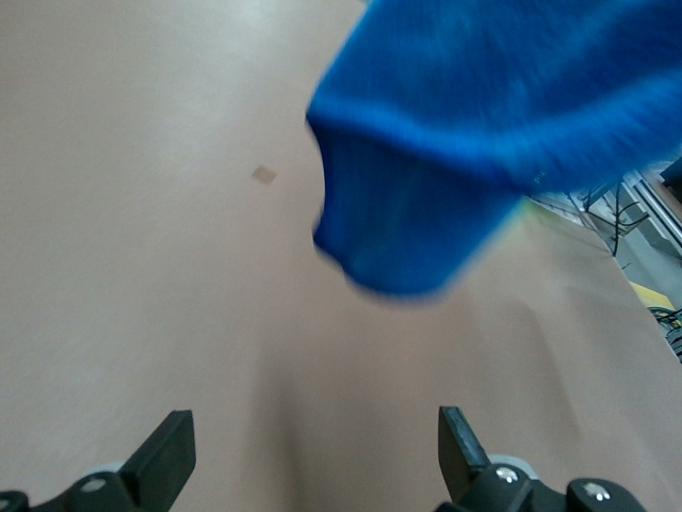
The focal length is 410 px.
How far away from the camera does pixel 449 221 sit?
7.36 inches

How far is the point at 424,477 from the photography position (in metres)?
0.340

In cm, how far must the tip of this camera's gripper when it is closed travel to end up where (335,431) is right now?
18.2

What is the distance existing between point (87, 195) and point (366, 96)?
0.309 metres

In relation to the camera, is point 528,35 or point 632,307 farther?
point 632,307

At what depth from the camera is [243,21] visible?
2.597ft

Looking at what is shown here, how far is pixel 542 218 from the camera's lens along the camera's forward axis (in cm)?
82.0

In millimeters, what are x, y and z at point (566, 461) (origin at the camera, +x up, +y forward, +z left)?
(-206, 420, -228)

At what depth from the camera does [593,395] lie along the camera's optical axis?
0.512 metres

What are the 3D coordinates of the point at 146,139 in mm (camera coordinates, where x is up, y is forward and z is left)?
(134, 453, 218)

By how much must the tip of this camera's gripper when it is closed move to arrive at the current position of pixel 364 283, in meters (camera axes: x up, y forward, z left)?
(0.050, 0.055, -0.021)

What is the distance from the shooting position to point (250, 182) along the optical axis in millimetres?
483

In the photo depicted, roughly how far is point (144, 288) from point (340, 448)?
204 mm

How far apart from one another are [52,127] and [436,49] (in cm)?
40.5

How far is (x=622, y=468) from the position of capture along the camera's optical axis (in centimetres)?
45.0

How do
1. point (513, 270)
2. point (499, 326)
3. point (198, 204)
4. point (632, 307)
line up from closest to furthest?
point (198, 204) < point (499, 326) < point (513, 270) < point (632, 307)

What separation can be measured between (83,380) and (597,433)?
51.8cm

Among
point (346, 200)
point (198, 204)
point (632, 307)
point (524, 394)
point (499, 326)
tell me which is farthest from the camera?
point (632, 307)

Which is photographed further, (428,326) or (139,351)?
(428,326)

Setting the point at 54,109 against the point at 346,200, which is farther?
the point at 54,109

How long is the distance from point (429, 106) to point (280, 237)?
0.297 meters

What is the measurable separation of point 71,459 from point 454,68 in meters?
0.296

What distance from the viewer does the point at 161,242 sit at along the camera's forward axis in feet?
1.224

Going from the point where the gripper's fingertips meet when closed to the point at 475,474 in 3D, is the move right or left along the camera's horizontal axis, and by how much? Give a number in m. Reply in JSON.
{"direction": "right", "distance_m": 0.046}

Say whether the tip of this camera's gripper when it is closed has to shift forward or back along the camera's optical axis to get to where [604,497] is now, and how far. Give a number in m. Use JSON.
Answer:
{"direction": "back", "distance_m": 0.072}

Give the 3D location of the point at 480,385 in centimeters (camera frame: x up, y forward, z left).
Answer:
(-13.2, 43.6, -14.4)

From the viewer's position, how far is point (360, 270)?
217mm
